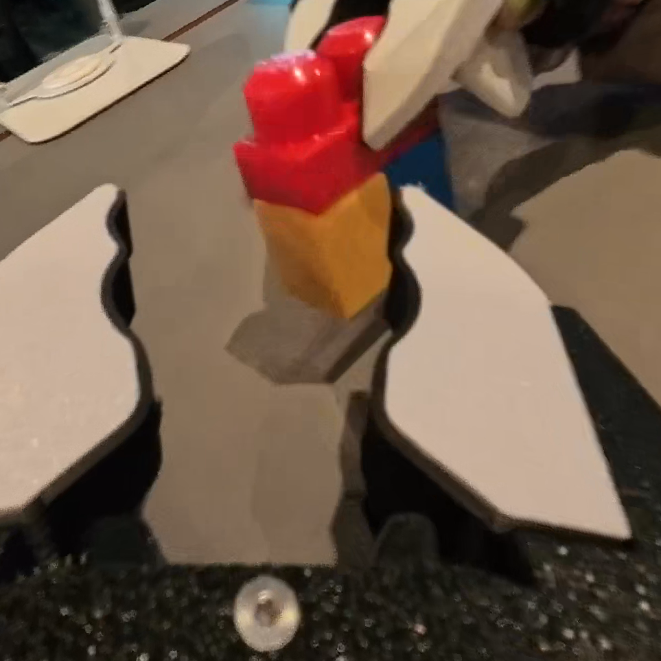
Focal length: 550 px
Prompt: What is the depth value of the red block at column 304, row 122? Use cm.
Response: It's about 14.5 centimeters away.

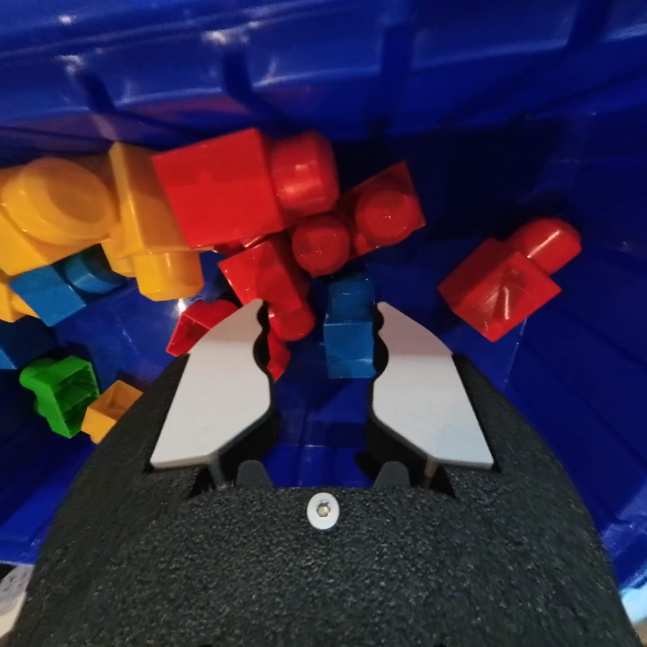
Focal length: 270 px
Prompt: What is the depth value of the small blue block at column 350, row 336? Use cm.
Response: It's about 13.5 centimeters away.

